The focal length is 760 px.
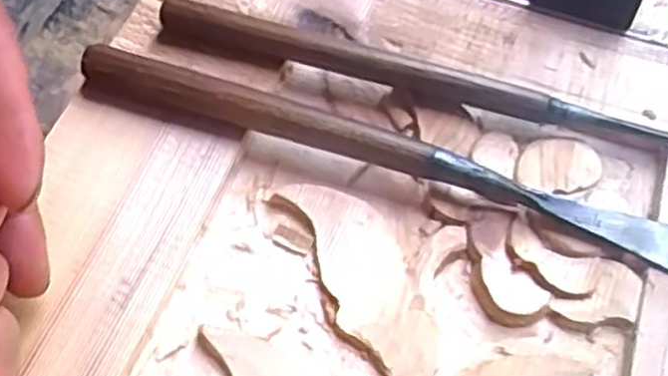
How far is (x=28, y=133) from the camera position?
0.221 meters

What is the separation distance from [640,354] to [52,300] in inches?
8.48

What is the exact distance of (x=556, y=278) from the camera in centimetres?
29.5

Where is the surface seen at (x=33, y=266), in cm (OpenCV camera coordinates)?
(-10.5, 2.7, 26.2)

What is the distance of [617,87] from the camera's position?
1.124 ft

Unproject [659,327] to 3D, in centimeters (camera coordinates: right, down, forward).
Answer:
(12.0, 5.2, 28.7)

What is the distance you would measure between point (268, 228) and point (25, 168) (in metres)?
0.110

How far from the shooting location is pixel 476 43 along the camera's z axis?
35.2 cm

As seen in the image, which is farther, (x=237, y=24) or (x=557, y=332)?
(x=237, y=24)

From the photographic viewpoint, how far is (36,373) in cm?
26.2

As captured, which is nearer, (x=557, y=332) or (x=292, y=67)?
(x=557, y=332)

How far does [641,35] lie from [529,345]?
0.166 metres

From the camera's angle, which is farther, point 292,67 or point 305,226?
point 292,67

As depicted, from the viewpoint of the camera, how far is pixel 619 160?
0.330 metres

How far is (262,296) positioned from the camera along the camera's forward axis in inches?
11.45

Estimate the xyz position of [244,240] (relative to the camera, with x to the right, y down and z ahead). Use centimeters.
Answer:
(-3.6, 2.1, 30.3)

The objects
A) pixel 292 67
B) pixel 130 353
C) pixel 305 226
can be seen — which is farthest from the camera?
pixel 292 67

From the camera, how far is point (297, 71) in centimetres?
34.3

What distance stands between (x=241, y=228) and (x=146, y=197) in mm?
40

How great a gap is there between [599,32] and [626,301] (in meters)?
0.135

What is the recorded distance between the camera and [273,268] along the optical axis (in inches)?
11.72

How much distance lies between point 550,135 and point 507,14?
69 mm

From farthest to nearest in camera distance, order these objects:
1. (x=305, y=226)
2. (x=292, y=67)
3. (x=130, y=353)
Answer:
1. (x=292, y=67)
2. (x=305, y=226)
3. (x=130, y=353)
